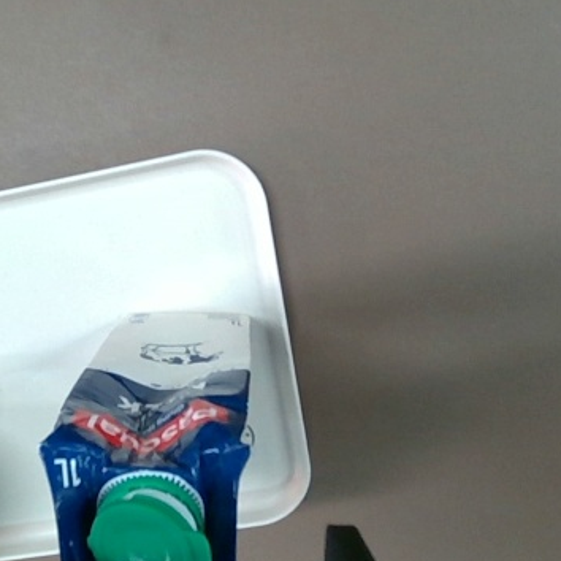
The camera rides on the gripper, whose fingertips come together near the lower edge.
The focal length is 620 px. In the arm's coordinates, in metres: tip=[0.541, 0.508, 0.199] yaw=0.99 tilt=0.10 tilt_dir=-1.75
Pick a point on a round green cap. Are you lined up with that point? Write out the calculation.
Round green cap: at (145, 553)
Going straight down, the gripper lands at: (153, 531)
Offset right in the image ≈ -0.003 m
Offset up in the image ≈ -0.007 m
Image right, in the arm's axes = (cos(yaw), sin(yaw)) = (cos(0.99), sin(0.99)) = (0.549, 0.836)
Image up, in the arm's axes = (-sin(yaw), cos(yaw)) = (-0.836, 0.549)
Move = offset right × image right + offset up × image up = -0.003 × (0.549, 0.836) + (-0.007) × (-0.836, 0.549) = (0.004, -0.006) m
Target = tip + move = (0.541, 0.508) + (0.004, -0.006) = (0.545, 0.502) m
Length of the move = √(0.004² + (-0.006)²) = 0.007 m
Lined up (within 0.02 m)? 0.007 < 0.02, so yes
